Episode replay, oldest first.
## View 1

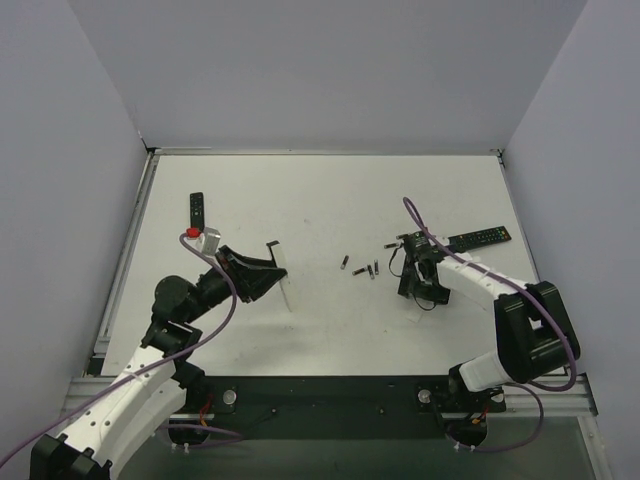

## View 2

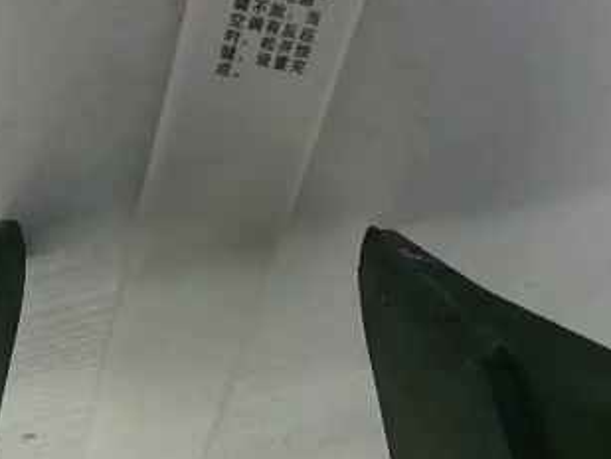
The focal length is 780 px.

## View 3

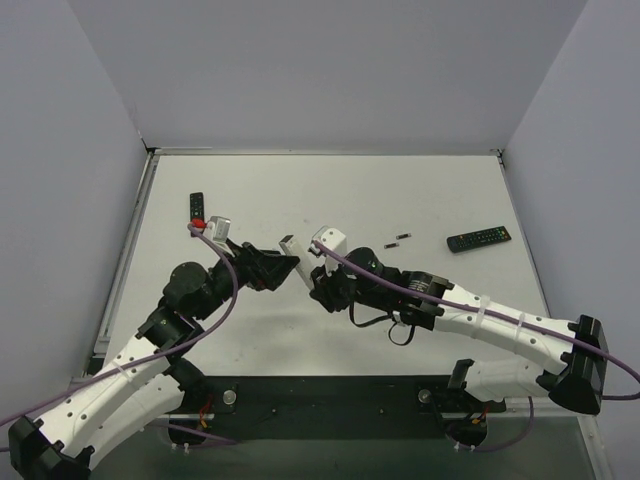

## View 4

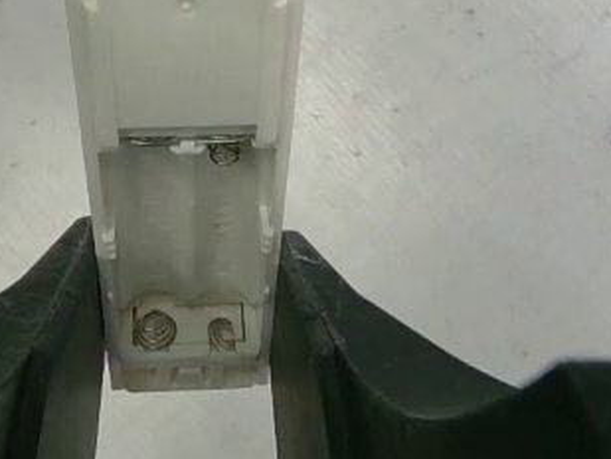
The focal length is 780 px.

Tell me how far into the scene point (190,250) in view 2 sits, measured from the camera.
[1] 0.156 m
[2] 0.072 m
[1] 0.156 m

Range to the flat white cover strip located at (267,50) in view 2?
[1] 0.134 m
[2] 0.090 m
[1] 0.134 m

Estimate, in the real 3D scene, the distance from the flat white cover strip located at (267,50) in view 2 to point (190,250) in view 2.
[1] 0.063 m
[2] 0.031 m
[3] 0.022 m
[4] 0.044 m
[4] 0.044 m

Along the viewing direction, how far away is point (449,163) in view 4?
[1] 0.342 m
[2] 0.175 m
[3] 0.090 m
[1] 0.342 m

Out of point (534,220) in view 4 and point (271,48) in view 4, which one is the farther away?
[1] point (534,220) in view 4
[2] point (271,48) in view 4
[1] point (534,220) in view 4

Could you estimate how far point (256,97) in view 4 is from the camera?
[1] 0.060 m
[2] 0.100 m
[2] 0.100 m

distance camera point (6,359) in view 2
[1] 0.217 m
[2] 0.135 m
[2] 0.135 m

